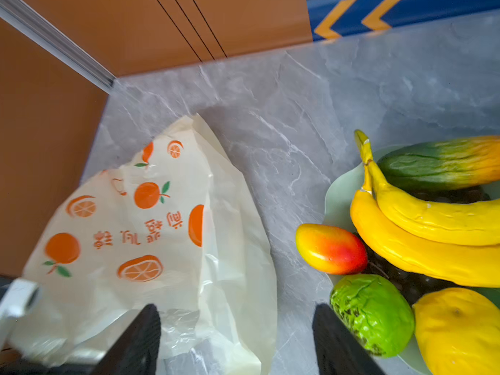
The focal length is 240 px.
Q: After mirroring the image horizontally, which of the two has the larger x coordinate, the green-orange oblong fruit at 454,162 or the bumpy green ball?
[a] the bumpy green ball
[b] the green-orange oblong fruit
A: a
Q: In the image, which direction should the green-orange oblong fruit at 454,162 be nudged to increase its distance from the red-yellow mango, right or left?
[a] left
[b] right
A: b
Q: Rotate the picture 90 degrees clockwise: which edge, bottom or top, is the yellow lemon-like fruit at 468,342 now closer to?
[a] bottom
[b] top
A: a
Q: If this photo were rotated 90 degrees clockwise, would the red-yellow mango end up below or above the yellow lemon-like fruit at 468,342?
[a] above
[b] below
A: a
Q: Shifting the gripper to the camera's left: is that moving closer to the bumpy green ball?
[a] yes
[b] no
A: b
